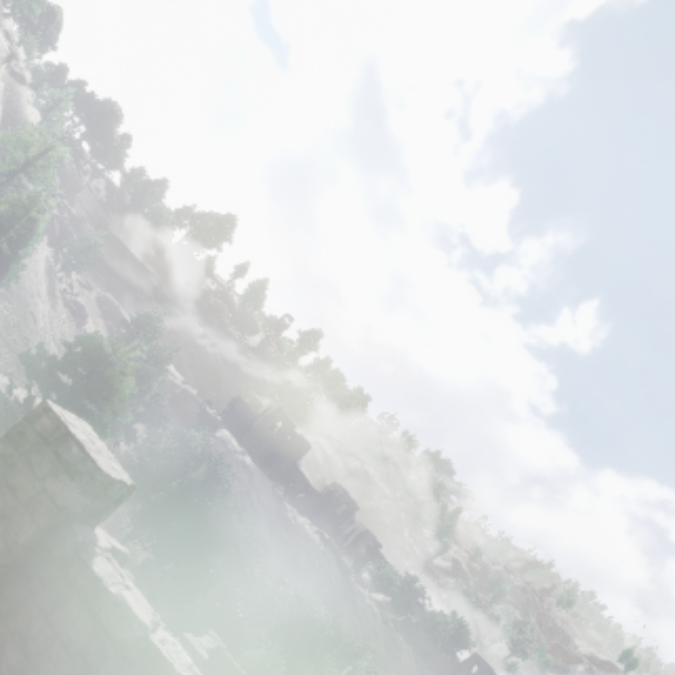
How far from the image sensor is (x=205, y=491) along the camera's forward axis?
153ft

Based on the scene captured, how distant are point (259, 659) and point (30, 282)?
1563 inches

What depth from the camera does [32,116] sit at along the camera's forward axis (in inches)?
2615

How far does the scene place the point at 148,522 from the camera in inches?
1808

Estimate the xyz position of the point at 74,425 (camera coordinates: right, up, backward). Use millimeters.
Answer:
(-3429, -1189, -8434)

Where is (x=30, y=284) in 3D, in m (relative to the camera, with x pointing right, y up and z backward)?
(-27.45, 4.11, -59.96)

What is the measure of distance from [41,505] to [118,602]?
1503 millimetres

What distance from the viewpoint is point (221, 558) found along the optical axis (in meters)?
43.4

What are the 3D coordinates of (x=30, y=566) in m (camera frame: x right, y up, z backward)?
(-3.86, -2.88, -7.76)

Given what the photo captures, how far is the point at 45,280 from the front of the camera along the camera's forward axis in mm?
68004

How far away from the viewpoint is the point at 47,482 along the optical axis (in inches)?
306

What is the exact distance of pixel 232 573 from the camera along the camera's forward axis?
42787 mm

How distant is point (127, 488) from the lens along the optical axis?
28.4 feet

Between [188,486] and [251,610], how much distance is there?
1005 centimetres

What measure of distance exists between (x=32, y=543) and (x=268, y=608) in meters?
41.1

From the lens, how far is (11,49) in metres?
61.9
